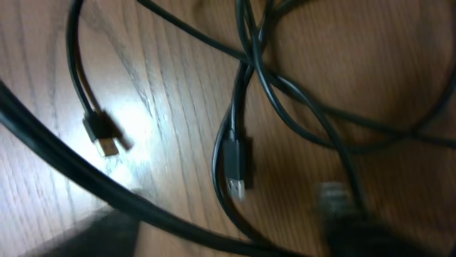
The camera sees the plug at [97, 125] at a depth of 6 in.
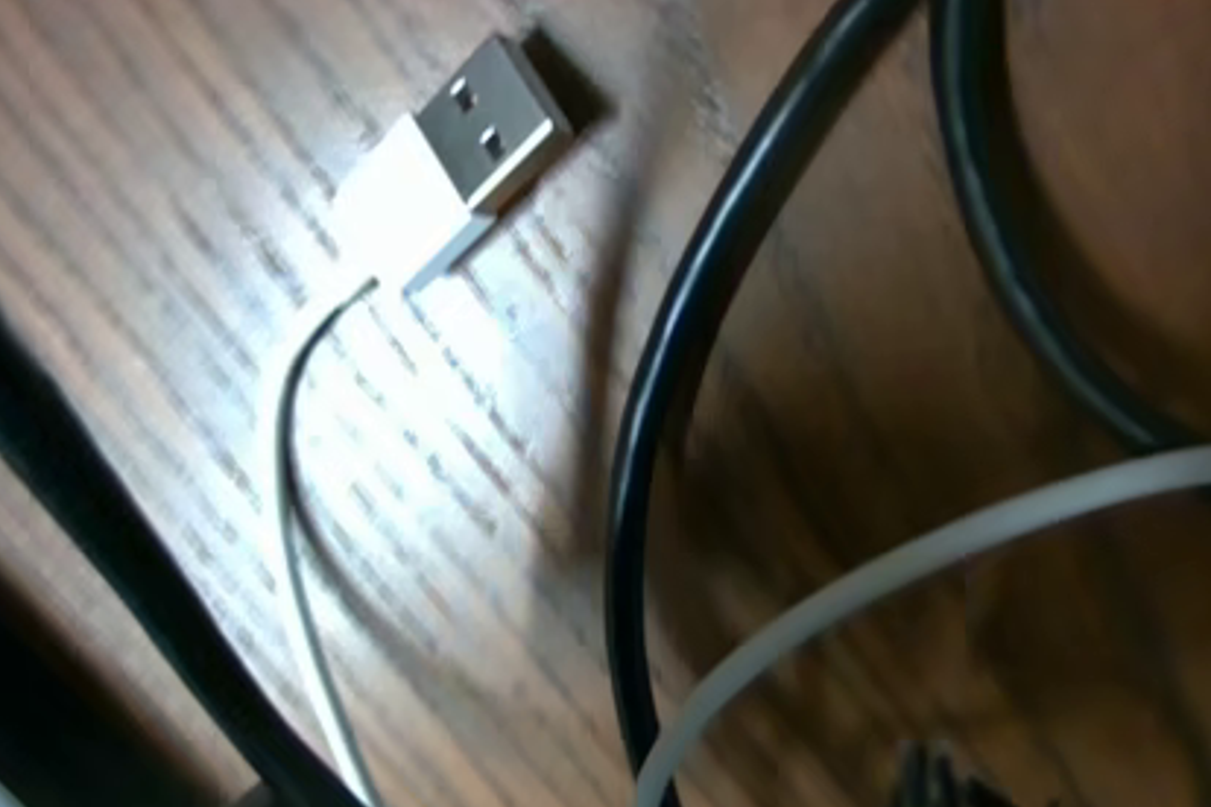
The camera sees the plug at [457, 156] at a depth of 4 in.
